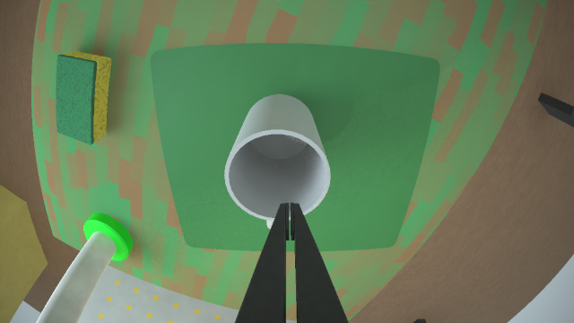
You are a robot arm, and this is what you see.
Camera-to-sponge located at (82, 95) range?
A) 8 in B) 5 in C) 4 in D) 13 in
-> A
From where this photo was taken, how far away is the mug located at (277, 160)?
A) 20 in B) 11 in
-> B
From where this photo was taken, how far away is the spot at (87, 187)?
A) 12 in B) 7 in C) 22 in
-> A
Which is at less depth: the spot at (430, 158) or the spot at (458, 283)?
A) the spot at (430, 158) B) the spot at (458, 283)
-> A
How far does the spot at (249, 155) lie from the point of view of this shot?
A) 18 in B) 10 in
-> B
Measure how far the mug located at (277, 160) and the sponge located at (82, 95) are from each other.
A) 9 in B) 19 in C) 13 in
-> A
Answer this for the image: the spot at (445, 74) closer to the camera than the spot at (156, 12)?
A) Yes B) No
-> B
